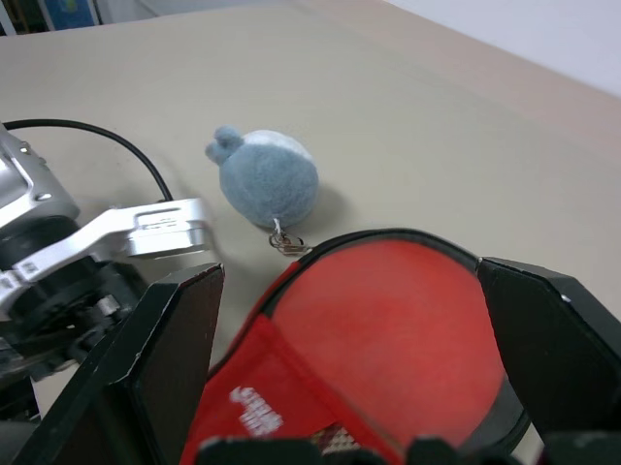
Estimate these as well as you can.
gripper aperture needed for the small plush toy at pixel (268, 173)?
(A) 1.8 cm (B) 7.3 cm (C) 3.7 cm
B
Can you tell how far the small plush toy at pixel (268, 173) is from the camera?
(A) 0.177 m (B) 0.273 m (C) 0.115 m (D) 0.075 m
B
